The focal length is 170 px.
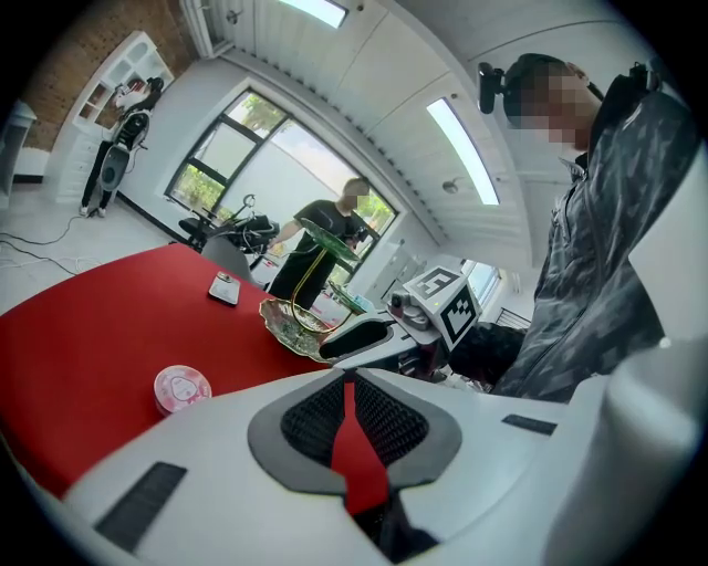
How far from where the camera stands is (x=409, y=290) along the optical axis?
8.88 inches

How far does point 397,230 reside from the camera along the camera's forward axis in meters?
2.940

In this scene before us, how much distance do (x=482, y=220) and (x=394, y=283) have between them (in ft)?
5.828

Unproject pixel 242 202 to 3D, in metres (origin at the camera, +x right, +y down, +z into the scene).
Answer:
(-1.723, -1.274, 2.210)

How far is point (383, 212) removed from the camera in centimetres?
306.8

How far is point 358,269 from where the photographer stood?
126.59 inches

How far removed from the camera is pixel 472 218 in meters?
2.264

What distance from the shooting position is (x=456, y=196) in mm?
2127

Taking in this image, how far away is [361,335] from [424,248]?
344.6 cm

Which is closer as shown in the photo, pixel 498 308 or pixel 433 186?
pixel 433 186

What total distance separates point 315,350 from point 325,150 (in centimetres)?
315.0

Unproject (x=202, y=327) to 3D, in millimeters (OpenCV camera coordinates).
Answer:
(-278, 82, 245)

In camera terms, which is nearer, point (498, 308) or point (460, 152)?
point (460, 152)

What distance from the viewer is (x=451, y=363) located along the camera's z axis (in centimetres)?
22.8

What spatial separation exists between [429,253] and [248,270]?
11.138 feet

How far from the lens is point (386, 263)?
8.635ft

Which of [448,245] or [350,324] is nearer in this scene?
[350,324]
